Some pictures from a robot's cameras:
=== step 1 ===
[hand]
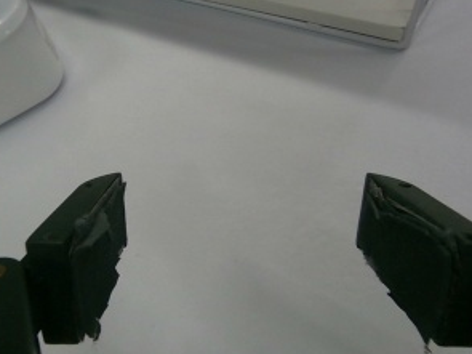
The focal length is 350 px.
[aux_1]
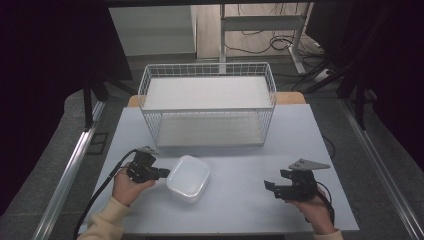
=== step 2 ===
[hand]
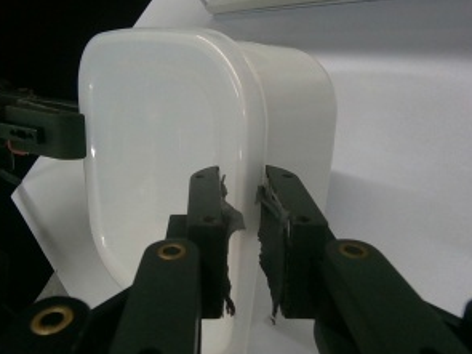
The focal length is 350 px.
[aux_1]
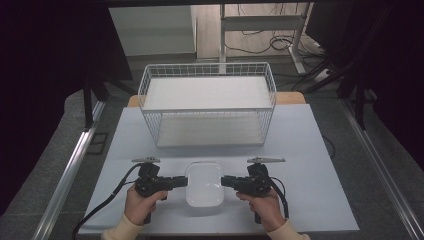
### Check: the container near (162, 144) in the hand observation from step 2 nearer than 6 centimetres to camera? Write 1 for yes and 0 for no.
0

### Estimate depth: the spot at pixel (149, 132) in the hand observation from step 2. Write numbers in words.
fifteen centimetres

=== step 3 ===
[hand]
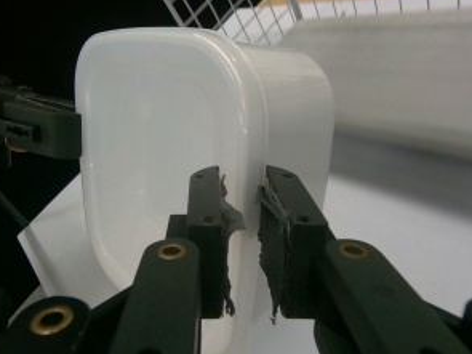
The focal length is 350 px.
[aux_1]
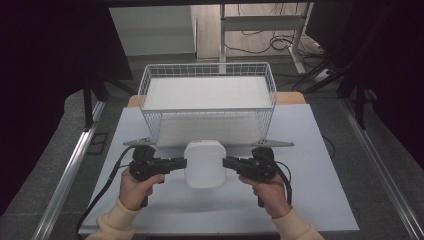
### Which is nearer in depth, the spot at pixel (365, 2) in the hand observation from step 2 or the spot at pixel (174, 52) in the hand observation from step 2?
the spot at pixel (174, 52) in the hand observation from step 2

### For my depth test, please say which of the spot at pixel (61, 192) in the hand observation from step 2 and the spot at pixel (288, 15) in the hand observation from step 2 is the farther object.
the spot at pixel (61, 192) in the hand observation from step 2

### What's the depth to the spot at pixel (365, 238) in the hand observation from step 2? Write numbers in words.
seventeen centimetres

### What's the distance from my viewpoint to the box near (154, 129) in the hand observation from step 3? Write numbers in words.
fourteen centimetres

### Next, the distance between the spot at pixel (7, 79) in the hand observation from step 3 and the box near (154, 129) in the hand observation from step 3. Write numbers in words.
fourteen centimetres

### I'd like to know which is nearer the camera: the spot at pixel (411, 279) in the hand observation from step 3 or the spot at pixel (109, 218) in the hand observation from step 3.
the spot at pixel (109, 218) in the hand observation from step 3

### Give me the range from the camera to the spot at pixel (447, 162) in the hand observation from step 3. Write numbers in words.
twenty-six centimetres

